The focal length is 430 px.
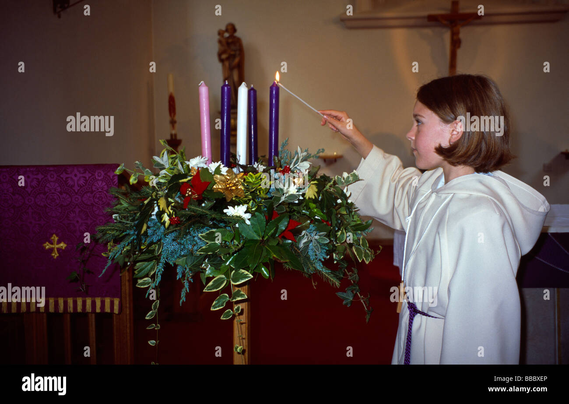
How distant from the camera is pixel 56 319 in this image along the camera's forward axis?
2332mm

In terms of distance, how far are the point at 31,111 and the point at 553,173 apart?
18.2ft

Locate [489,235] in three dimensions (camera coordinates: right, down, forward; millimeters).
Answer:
(487, 79, 1013)

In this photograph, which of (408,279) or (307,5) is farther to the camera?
(307,5)

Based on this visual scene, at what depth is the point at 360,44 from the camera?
5.32m

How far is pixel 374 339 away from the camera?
2.69m

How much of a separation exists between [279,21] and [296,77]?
0.72 metres

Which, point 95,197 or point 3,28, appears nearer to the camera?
point 95,197

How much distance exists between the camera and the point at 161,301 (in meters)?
3.03

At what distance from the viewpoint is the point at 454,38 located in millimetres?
5023

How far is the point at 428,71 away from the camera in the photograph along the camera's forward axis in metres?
5.28

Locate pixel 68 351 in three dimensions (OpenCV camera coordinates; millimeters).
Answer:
(-673, 467, 1333)

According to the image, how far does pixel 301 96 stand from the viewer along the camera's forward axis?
548 cm

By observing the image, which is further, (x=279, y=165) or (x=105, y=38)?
(x=105, y=38)

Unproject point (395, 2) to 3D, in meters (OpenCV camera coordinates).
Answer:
(1.39, -2.50, 5.36)

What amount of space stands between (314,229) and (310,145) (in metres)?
4.68

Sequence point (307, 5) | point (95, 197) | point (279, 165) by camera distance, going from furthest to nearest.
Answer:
point (307, 5) > point (95, 197) > point (279, 165)

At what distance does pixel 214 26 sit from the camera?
5.37m

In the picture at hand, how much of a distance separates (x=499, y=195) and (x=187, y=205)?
0.81 metres

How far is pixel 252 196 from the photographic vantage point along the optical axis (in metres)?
0.92

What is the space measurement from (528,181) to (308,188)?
530cm

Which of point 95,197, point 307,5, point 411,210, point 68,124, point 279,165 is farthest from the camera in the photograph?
point 307,5

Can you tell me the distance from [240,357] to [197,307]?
2.20m
